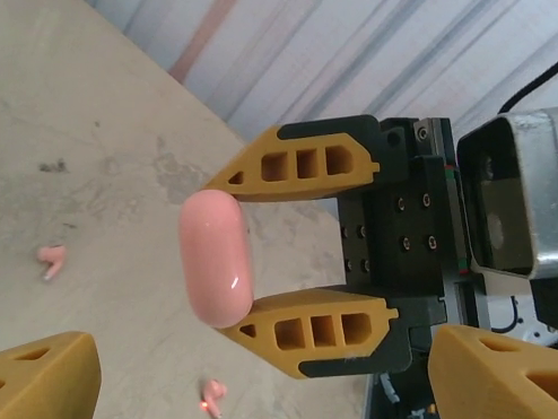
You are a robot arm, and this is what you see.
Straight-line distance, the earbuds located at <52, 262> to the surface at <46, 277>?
1.5 centimeters.
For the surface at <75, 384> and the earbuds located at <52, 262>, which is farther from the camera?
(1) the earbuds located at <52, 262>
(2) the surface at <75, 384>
1
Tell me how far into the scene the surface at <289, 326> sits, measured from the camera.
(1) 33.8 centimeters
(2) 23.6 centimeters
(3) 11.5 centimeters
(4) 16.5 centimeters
4
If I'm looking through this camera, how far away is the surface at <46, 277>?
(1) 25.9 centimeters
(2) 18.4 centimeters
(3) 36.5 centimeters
3
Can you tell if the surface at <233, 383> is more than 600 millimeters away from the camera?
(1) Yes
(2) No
2
